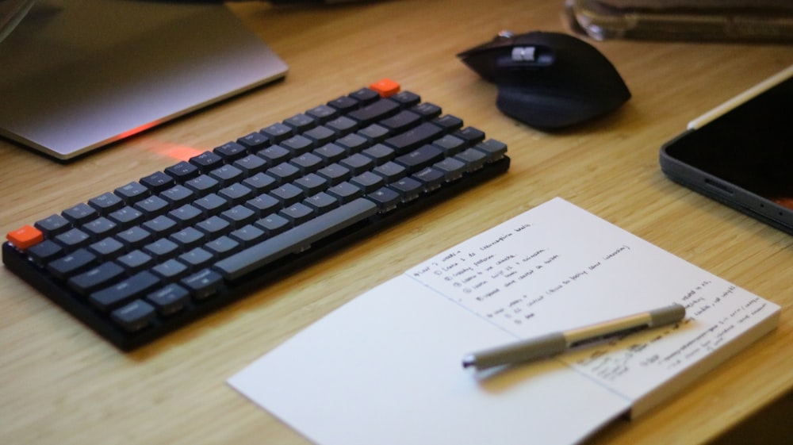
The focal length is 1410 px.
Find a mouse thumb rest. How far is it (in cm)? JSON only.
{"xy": [556, 106], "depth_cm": 100.2}
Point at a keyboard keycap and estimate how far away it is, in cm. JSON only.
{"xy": [295, 239], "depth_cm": 84.5}
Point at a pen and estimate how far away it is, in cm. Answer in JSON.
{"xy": [572, 338], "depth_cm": 77.0}
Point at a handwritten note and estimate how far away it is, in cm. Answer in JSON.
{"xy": [593, 288], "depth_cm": 82.0}
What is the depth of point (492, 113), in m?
1.025
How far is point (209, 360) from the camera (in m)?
0.781
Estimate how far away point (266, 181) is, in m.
0.891
